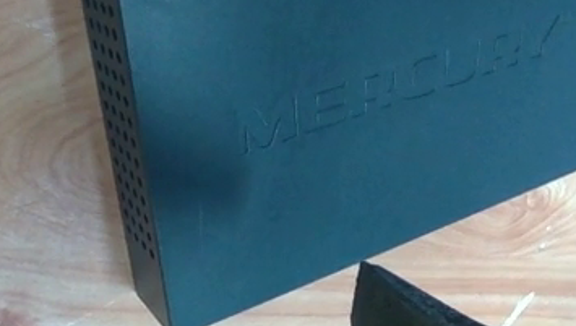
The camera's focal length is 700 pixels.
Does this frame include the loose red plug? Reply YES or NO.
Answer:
NO
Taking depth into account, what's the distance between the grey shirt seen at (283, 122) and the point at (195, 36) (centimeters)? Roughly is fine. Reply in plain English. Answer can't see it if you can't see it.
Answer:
can't see it
At which pixel can you see the switch, and how far away, in centimeters? Answer can't see it if you can't see it.
Answer:
(367, 91), 18 cm
